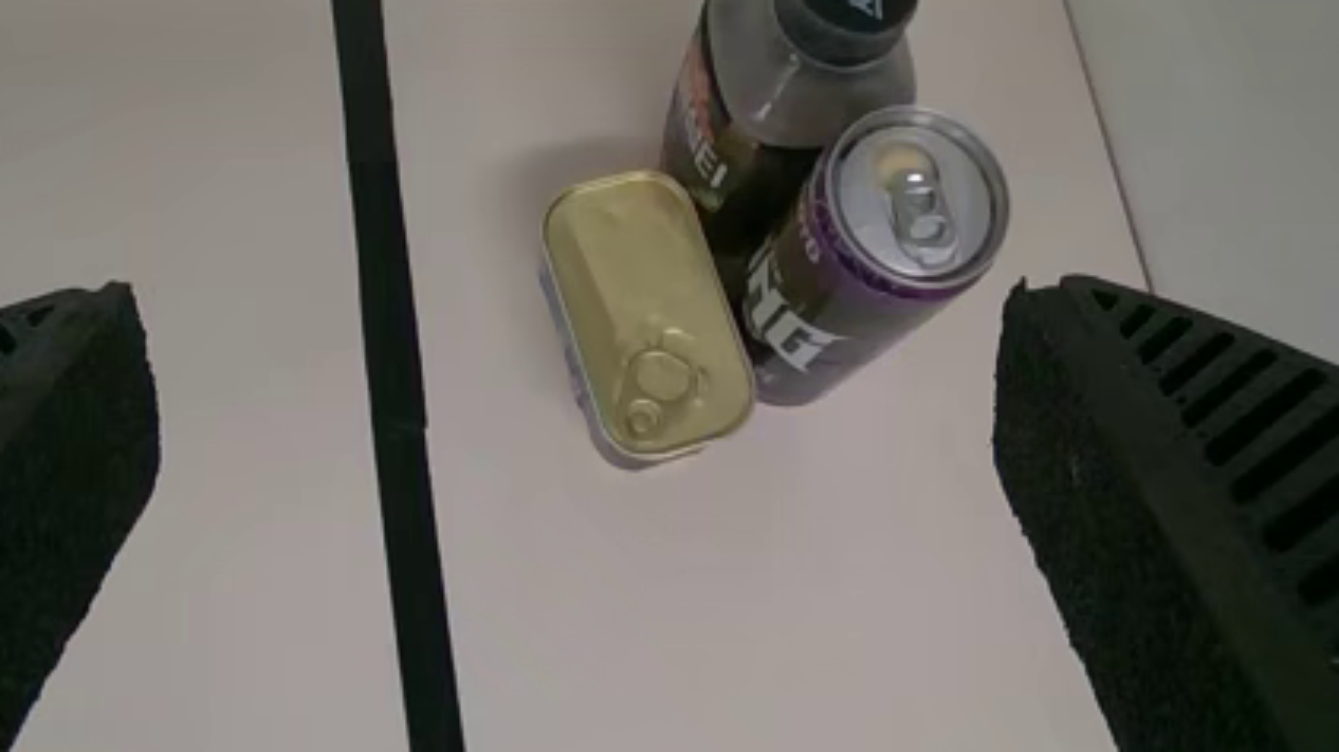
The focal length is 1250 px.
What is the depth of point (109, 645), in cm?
41.3
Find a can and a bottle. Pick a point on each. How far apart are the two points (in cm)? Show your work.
Can: at (893, 230), depth ≈ 34.8 cm
Bottle: at (801, 49), depth ≈ 36.6 cm
Gap in the image plane ≈ 5.8 cm
Depth gap = 36.6 - 34.8 = 1.8 cm
Straight-line distance = √(gap in the image plane² + depth gap²) = √(5.8² + 1.8²) = 6.1 cm
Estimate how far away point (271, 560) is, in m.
0.431
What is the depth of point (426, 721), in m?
0.422
